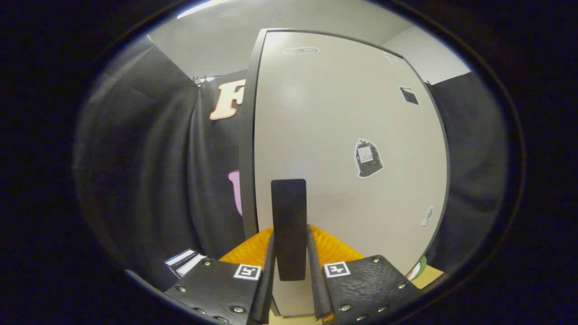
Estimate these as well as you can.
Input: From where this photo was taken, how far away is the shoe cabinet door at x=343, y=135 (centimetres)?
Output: Looks like 15.0 centimetres.
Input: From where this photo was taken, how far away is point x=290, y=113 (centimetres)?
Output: Looks like 15.2 centimetres.
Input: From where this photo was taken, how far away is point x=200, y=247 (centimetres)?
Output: Looks like 55.0 centimetres.
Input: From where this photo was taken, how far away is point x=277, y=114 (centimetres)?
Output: Looks like 15.2 centimetres.
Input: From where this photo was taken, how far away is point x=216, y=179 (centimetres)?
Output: Looks like 61.8 centimetres.
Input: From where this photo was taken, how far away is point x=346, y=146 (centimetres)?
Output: Looks like 14.9 centimetres.
